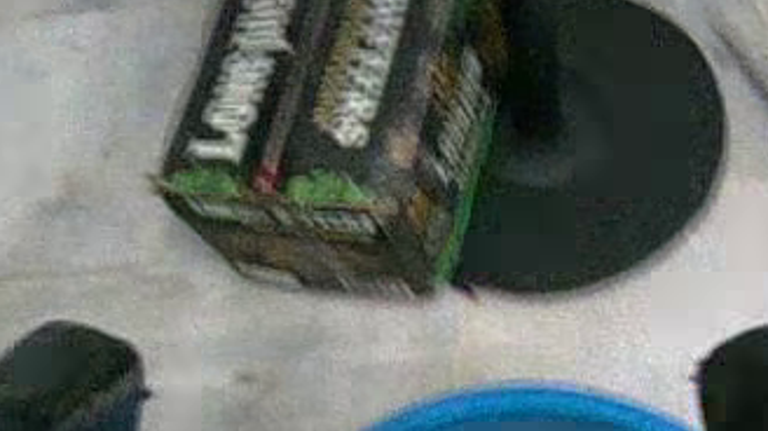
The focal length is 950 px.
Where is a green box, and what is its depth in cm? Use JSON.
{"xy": [328, 151], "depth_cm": 63.1}
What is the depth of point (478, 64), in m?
0.699
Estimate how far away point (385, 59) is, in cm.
64.3
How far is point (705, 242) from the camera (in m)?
0.707
